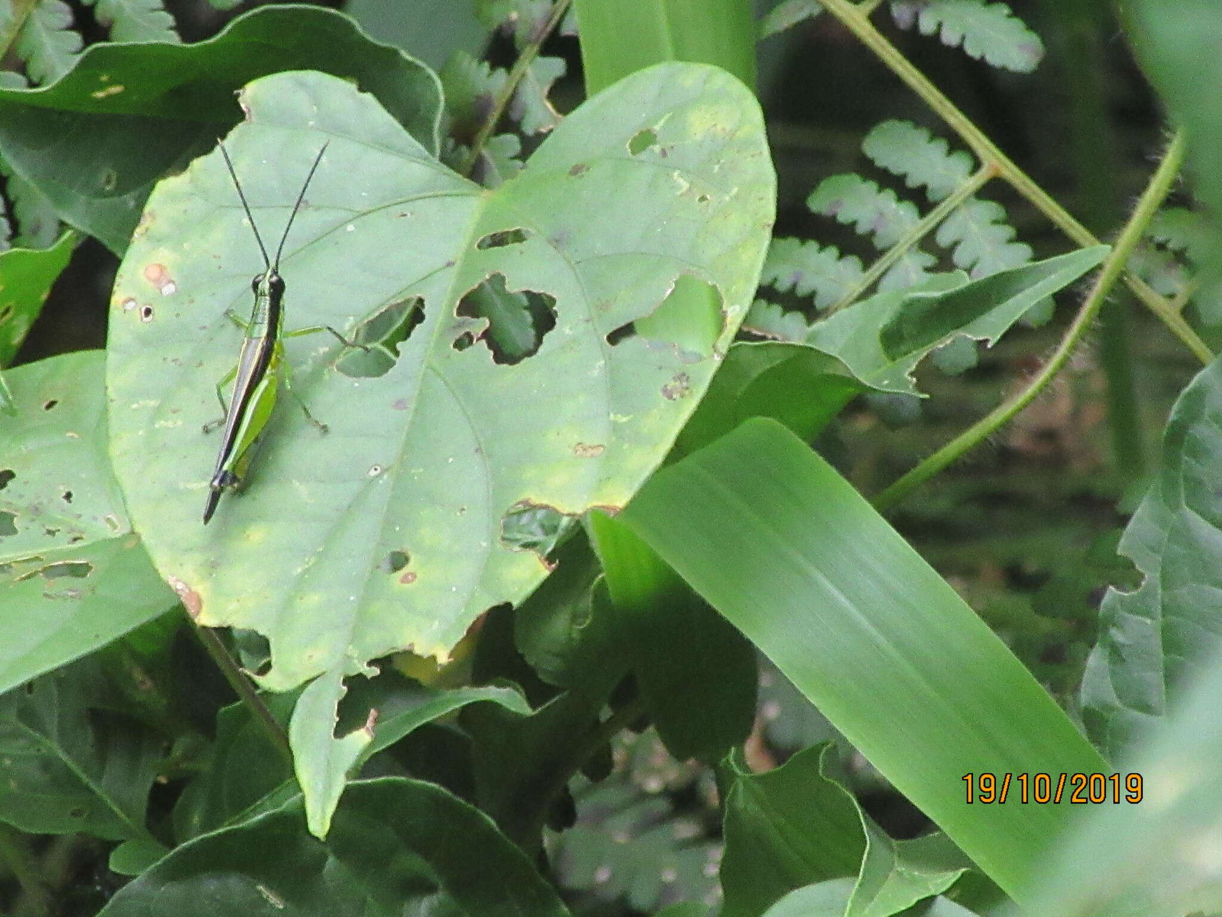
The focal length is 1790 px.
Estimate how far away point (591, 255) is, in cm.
21.1
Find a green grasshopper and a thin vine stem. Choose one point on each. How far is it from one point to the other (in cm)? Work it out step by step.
Green grasshopper: pixel (259, 360), depth ≈ 21.3 cm
Thin vine stem: pixel (1067, 342), depth ≈ 23.2 cm
Difference in the image plane ≈ 10.1 cm
Depth difference = 23.2 − 21.3 = 1.9 cm
Total distance = √(difference in the image plane² + depth difference²) = √(10.1² + 1.9²) = 10.3 cm
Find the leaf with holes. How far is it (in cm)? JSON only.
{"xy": [450, 363], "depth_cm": 20.9}
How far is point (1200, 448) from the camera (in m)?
0.20
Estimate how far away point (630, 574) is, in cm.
22.2
